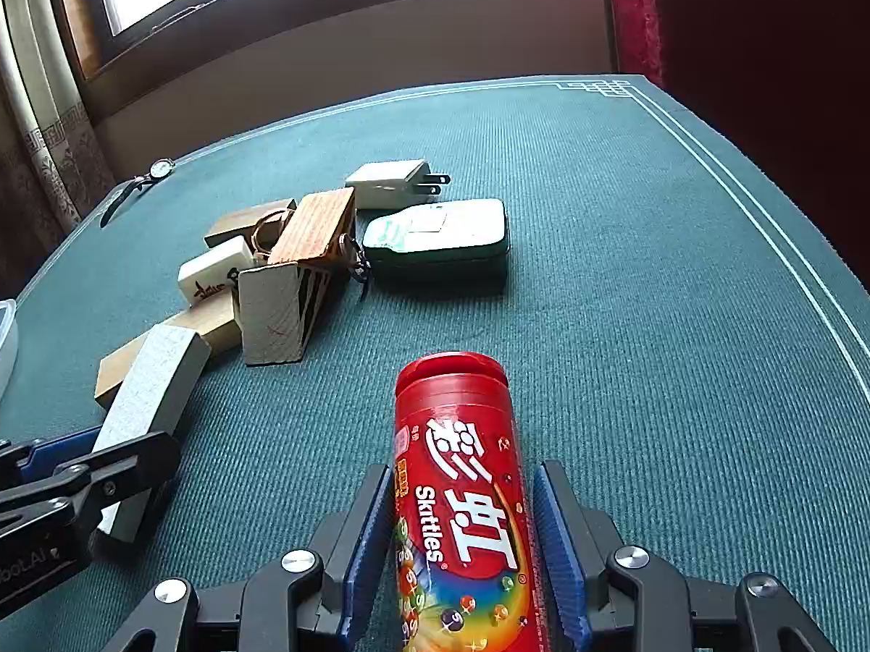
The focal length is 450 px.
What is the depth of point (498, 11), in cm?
55.3
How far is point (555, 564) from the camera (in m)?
0.085
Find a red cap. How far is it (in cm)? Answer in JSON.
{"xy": [455, 362], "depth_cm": 12.3}
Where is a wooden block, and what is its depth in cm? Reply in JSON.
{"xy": [213, 319], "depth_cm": 18.0}
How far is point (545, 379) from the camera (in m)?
0.151
